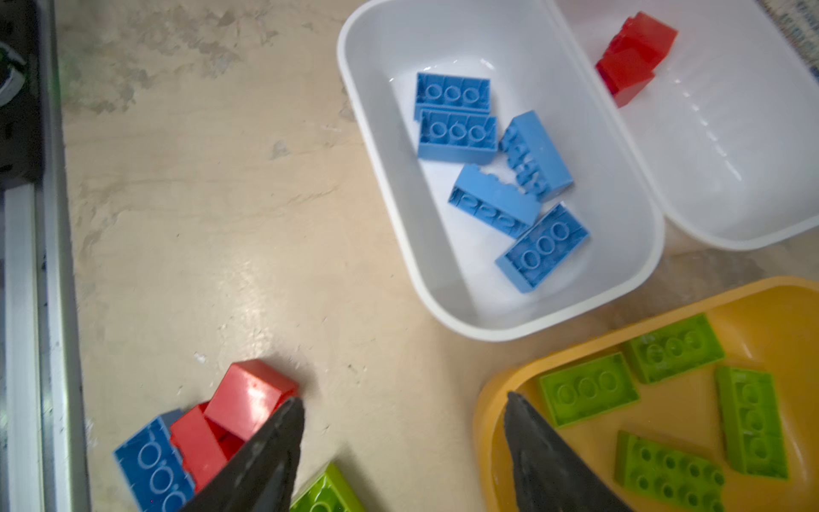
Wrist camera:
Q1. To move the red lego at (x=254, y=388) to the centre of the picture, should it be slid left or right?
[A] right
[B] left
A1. A

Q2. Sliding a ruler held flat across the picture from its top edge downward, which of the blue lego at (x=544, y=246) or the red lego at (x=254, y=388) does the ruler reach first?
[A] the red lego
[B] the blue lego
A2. B

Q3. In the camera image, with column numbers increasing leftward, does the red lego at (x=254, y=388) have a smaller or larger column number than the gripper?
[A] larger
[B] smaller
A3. A

